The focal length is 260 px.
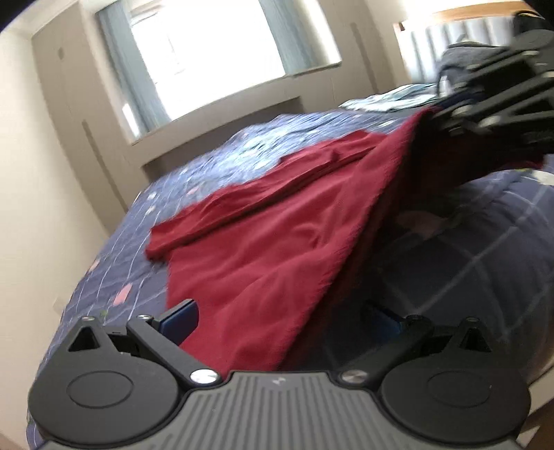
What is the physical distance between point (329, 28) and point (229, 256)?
2.31m

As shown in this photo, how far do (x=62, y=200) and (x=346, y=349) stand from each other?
197.8 cm

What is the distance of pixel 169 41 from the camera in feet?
5.95

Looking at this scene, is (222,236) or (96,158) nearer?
(222,236)

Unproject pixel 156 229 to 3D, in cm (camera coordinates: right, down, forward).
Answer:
(-24.1, -1.8, 46.1)

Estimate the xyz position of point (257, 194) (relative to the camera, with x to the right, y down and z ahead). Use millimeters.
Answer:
(-40, -78, 441)

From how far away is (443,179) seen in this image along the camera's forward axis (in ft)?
0.61

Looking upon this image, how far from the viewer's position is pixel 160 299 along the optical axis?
27.8 cm

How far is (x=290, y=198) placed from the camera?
1.231 feet

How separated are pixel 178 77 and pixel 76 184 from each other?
1.39 meters

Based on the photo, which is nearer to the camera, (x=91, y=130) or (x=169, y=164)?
(x=91, y=130)

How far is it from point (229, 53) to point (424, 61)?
1788 mm

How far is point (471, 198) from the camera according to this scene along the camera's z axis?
0.654 ft

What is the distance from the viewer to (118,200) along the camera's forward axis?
1762mm

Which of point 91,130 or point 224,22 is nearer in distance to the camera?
point 91,130

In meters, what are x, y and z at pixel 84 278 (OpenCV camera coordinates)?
(-0.451, 0.091, 0.461)

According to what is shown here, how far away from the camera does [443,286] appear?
14.9 cm

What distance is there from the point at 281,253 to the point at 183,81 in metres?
2.55

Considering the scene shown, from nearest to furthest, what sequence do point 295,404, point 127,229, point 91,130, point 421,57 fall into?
point 295,404
point 127,229
point 421,57
point 91,130

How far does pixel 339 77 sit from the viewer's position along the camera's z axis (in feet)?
6.09

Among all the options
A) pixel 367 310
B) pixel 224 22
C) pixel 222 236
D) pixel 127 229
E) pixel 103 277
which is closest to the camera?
pixel 367 310

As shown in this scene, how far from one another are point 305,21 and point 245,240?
2.64m

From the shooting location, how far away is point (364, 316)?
132 mm
